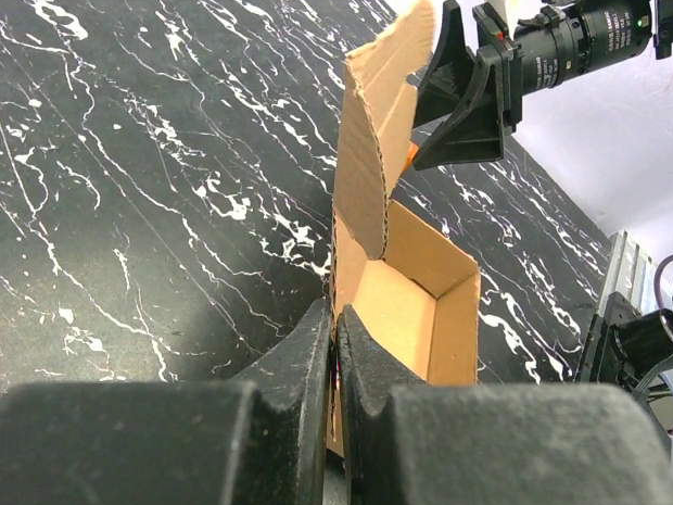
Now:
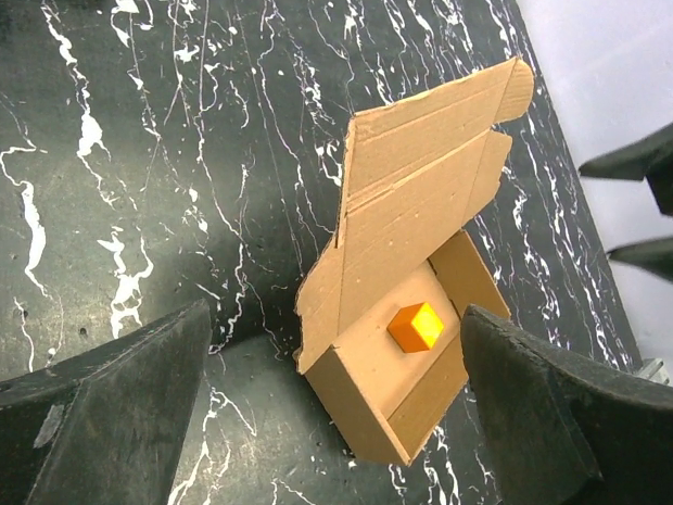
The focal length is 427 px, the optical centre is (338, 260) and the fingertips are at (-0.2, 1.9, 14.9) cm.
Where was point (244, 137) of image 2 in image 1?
[104, 217]
